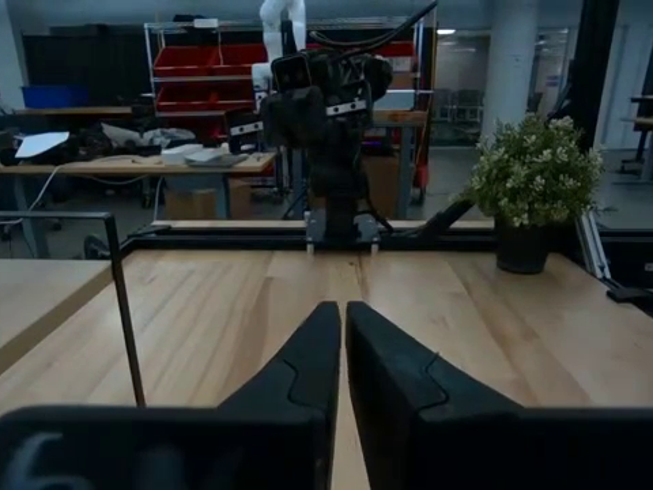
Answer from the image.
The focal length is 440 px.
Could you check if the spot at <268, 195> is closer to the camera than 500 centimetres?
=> yes
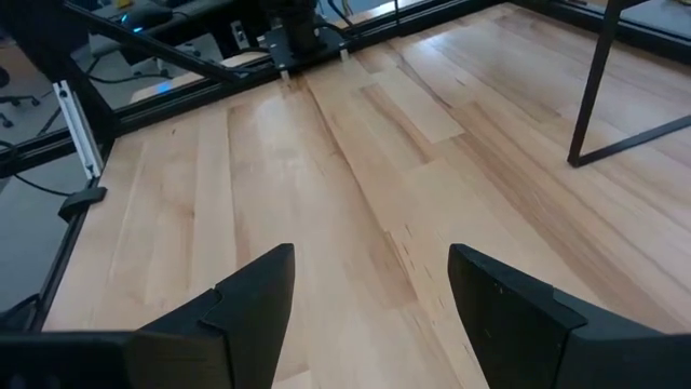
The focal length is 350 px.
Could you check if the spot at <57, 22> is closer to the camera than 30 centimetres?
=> no
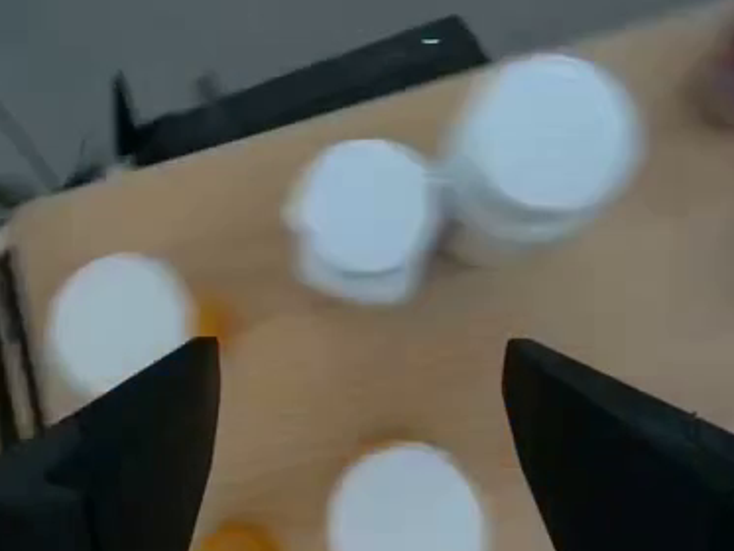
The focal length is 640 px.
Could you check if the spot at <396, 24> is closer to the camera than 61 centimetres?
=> no
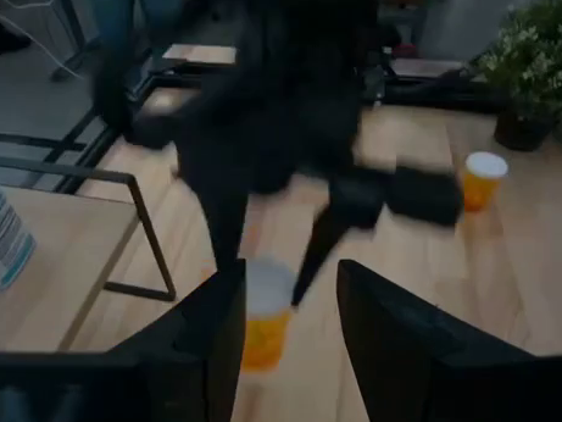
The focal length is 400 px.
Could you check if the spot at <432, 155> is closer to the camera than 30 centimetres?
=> no
